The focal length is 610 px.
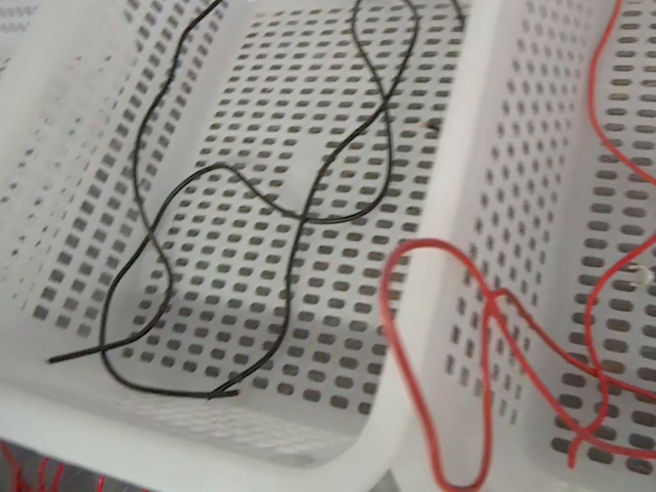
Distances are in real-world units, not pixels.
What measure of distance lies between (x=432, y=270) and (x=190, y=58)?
11.37 inches

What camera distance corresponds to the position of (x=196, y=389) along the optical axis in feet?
1.128

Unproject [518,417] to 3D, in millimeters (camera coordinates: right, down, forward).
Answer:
(87, 71, 268)

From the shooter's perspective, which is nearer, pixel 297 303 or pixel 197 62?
pixel 297 303

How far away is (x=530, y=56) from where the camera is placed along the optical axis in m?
0.268

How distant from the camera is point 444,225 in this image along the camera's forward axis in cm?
21.3

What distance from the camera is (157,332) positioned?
0.371 m

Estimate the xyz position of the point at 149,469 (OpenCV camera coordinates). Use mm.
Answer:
(-62, 74, 223)

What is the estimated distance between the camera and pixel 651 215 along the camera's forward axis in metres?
0.291

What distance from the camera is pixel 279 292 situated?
35.0cm

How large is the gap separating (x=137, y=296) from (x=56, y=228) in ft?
0.197

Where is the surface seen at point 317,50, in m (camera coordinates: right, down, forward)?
(-0.005, -0.126, 0.418)

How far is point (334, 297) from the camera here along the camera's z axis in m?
0.334

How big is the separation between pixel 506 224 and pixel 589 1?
0.160m

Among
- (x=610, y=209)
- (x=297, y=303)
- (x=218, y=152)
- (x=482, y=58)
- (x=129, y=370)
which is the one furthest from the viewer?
(x=218, y=152)

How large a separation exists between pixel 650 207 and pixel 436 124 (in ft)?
0.412

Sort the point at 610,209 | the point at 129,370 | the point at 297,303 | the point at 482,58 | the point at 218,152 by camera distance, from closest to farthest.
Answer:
the point at 482,58 → the point at 610,209 → the point at 297,303 → the point at 129,370 → the point at 218,152

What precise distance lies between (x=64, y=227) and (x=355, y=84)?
193 mm

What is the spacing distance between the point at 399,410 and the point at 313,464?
0.036 metres

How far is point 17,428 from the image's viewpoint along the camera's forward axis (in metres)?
0.253

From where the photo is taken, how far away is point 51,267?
1.175ft

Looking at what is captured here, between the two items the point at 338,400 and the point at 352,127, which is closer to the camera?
the point at 338,400

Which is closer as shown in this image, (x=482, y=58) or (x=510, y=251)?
(x=482, y=58)
